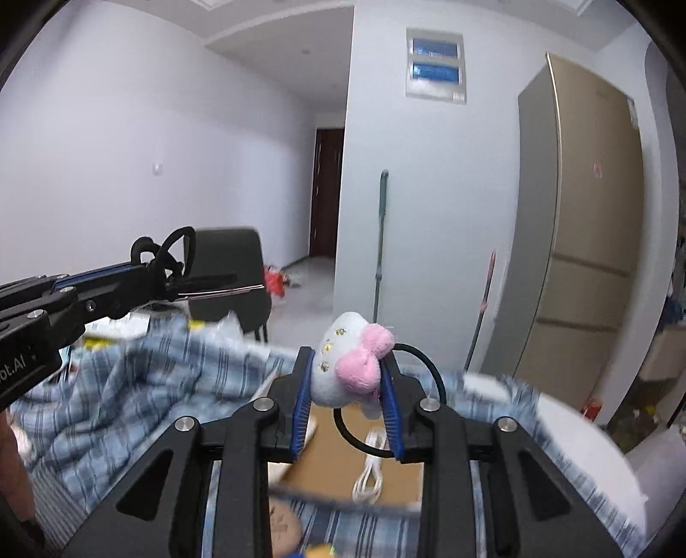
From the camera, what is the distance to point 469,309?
132.8 centimetres

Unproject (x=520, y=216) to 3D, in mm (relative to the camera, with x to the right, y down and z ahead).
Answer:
(885, -346, 1057)

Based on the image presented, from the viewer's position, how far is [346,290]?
4.926 feet

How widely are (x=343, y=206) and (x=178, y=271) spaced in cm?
132.2

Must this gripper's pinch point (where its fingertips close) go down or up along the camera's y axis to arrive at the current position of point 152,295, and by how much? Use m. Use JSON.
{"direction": "up", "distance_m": 0.032}

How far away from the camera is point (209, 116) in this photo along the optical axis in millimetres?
1691

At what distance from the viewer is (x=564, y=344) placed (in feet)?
2.508

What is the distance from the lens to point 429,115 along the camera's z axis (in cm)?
110.2

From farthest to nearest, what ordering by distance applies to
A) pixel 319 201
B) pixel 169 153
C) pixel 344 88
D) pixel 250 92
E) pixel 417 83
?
pixel 319 201 > pixel 344 88 > pixel 250 92 > pixel 169 153 > pixel 417 83

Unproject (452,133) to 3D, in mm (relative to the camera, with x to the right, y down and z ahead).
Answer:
(564, -782, 1099)

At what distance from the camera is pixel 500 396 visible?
40.1cm

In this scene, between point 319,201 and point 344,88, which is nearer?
point 344,88

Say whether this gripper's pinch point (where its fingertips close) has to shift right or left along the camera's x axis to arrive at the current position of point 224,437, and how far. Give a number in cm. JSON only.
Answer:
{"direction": "left", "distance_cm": 3.8}

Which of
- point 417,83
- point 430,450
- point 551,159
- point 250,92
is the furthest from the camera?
point 250,92

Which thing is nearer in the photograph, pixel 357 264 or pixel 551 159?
pixel 551 159

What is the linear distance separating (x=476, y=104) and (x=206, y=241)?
1.475 metres

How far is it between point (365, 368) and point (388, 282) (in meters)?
1.347

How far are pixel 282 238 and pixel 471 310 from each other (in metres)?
2.705

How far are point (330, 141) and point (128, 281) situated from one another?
4341mm

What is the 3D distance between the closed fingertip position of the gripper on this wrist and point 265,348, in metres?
0.429

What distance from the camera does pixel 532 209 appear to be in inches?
35.21

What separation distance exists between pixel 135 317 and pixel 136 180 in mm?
1399

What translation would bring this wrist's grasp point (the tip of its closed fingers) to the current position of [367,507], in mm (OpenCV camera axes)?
(25, 188, 69)

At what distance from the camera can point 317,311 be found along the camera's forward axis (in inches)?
98.73

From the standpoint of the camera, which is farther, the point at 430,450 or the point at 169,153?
the point at 169,153

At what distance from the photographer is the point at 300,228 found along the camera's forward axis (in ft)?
12.915

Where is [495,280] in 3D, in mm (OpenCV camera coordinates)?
(828, -31, 1247)
